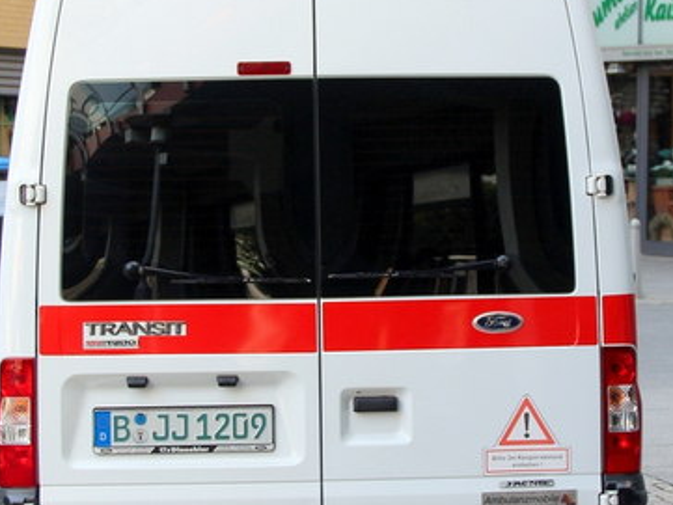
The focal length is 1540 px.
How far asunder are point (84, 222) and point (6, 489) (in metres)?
0.83

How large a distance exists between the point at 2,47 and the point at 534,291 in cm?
1883

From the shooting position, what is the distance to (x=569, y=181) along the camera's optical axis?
4.57 metres

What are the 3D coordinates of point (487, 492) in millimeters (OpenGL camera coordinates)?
(451, -718, -4568)

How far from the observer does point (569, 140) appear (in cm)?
458

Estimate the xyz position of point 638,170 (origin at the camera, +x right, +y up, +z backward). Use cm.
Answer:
(466, 126, -2385)

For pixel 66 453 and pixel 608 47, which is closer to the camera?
pixel 66 453

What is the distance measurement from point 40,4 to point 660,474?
4.69 m

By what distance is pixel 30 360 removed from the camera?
4.49 meters

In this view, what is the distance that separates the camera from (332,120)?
4.56 meters

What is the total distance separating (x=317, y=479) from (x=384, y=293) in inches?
23.1

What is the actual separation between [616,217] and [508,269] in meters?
0.36

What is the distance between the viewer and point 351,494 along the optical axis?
4531mm

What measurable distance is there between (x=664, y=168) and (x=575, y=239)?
63.7 feet

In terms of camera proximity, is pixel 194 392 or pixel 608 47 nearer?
pixel 194 392

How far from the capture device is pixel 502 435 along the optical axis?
15.0ft

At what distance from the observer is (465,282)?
4.56 metres

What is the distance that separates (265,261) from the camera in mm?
4539

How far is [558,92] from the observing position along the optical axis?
4593 millimetres

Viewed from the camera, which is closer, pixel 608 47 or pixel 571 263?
pixel 571 263

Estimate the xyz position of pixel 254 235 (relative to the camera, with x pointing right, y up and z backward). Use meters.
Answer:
(-0.24, 0.05, -4.54)
